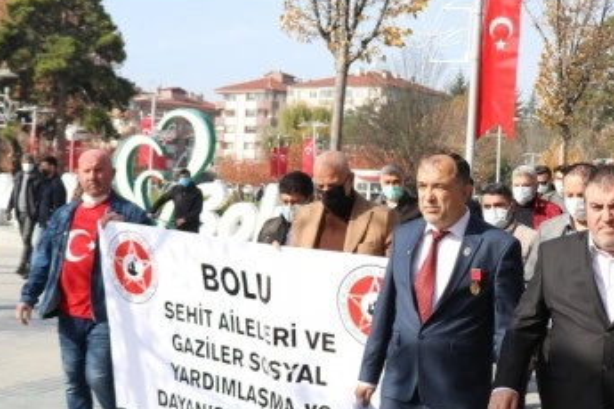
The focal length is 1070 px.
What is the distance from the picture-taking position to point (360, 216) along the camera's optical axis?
5683 mm

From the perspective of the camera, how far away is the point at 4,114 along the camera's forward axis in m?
47.1

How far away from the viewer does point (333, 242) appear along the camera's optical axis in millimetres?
5824

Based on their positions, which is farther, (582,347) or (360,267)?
(360,267)

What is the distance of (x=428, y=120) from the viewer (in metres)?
50.7

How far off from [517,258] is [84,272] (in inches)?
114

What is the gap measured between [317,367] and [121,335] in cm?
146

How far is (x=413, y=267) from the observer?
4.54 metres

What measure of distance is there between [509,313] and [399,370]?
1.73 feet

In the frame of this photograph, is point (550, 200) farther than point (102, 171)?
Yes

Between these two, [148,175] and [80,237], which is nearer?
[80,237]

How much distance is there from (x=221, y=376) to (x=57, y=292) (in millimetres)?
1305

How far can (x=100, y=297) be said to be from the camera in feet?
20.9

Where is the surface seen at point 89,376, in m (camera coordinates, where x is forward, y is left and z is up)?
(6.34, 1.27, -1.01)

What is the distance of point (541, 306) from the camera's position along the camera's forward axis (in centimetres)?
414

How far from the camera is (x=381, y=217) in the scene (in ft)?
18.4

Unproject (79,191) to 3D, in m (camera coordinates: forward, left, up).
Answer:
(6.75, 1.40, 0.08)

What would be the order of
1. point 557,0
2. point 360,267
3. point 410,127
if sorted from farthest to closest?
1. point 410,127
2. point 557,0
3. point 360,267

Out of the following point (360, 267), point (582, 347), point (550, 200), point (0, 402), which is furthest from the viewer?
point (550, 200)

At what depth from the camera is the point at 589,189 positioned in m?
3.99

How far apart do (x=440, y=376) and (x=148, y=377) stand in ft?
7.63

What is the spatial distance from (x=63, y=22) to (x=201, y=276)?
53677mm

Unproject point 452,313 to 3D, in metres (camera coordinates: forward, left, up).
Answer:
(4.40, -0.60, -0.45)
